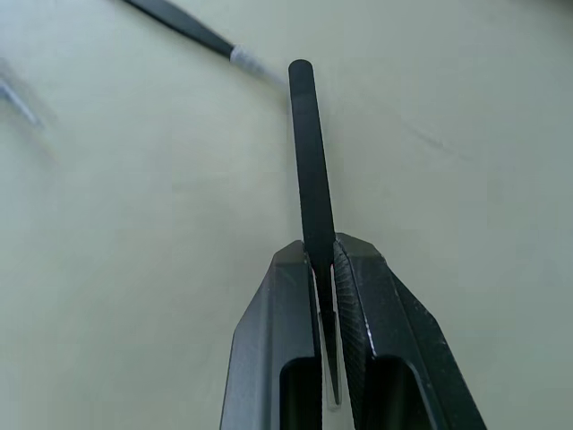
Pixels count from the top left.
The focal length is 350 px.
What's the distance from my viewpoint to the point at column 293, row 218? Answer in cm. Approx. 10.5 cm
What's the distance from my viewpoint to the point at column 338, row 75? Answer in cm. Approx. 12.6 cm
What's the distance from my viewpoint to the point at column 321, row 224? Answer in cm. Approx. 10.1 cm
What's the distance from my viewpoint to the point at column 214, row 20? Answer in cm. Approx. 13.7 cm
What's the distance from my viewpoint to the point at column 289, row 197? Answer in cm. Approx. 10.8 cm
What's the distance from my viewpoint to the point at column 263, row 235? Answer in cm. Approx. 10.4 cm
